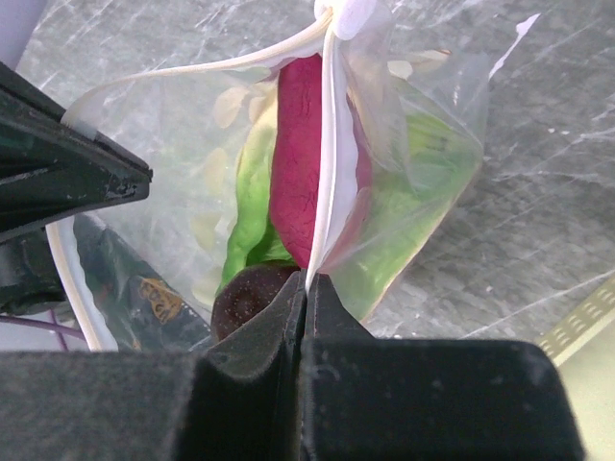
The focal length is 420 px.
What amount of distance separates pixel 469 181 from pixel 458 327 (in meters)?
0.132

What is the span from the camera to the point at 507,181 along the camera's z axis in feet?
1.157

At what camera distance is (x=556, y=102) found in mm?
336

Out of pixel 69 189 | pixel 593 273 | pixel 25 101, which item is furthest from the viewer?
pixel 593 273

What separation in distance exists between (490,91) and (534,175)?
8.2 centimetres

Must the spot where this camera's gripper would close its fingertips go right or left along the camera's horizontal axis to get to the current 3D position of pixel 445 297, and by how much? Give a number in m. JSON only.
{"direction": "right", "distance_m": 0.125}

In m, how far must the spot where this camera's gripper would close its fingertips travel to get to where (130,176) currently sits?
0.091

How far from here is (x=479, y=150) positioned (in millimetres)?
359

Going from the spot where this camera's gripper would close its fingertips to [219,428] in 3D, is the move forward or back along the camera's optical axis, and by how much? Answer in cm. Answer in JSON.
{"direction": "back", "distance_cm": 10.9}

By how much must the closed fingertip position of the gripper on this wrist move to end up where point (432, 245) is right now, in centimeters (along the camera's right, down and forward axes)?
(11.3, -0.4, 22.8)

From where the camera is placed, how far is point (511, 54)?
0.347 metres

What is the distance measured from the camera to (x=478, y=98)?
0.358 meters

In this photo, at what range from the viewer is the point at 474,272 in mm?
366

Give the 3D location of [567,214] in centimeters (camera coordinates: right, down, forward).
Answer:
(21.8, -1.3, 33.7)

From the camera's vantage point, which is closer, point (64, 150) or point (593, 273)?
point (64, 150)

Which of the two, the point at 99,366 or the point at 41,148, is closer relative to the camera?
the point at 99,366

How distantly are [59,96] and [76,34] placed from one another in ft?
0.262

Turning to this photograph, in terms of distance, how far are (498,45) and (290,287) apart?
1.098ft

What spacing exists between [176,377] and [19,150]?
150mm

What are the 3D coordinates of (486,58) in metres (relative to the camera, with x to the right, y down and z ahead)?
(0.157, -0.151, 0.354)

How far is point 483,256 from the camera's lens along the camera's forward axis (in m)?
0.362

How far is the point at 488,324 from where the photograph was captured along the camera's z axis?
363 mm

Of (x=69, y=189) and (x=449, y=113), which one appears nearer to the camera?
(x=69, y=189)

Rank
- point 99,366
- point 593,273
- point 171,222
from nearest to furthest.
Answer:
point 99,366, point 593,273, point 171,222

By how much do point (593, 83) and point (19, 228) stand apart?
398 millimetres

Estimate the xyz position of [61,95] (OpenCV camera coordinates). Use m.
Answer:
(-0.309, -0.170, 0.536)

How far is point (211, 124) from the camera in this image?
0.453 m
